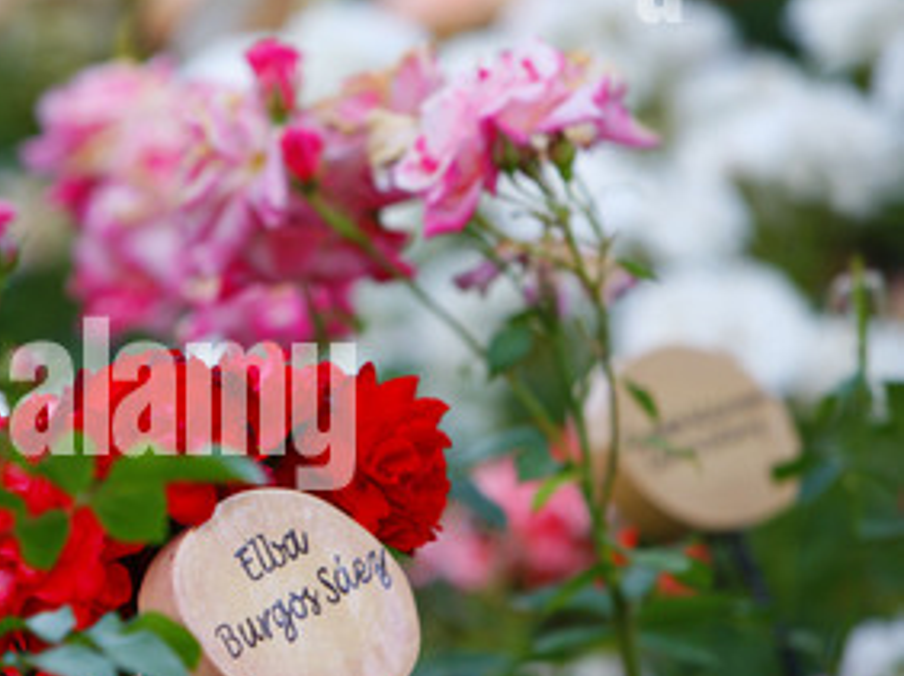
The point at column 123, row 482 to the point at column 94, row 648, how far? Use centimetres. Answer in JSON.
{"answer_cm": 4.3}

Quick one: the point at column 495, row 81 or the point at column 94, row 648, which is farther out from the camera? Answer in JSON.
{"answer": "point at column 495, row 81"}

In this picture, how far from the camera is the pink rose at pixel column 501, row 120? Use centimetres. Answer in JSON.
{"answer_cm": 89.4}

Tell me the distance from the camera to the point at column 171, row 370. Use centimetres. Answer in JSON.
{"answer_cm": 77.4}

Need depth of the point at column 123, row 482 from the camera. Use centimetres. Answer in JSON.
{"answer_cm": 72.3}

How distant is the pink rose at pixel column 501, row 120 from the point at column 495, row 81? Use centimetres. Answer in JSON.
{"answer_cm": 1.2}

